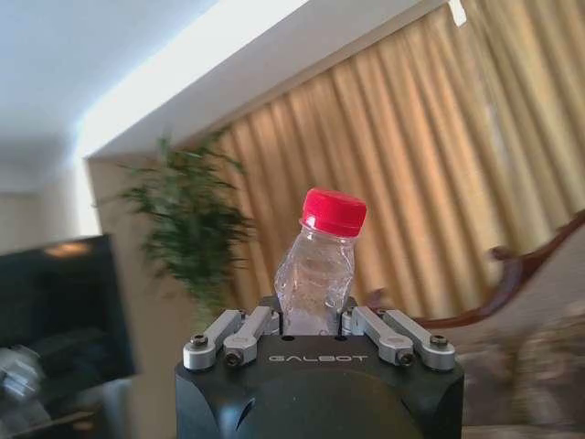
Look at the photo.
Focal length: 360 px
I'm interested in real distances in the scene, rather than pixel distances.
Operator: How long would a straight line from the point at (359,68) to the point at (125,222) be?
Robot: ~6.8ft
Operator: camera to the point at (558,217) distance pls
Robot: ~6.0ft
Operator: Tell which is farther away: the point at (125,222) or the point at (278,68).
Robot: the point at (125,222)
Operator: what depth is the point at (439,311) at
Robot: ~6.9ft
